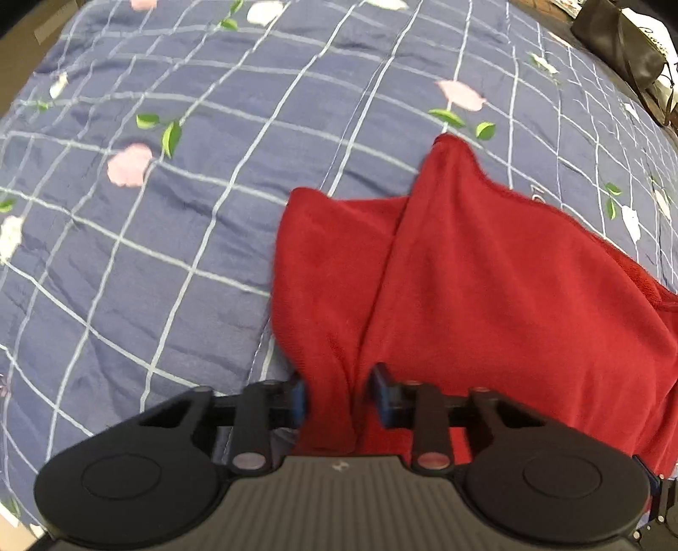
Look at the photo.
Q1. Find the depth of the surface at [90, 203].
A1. 0.181 m.

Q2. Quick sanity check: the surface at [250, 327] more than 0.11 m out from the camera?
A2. Yes.

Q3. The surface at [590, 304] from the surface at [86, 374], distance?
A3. 0.366 m.

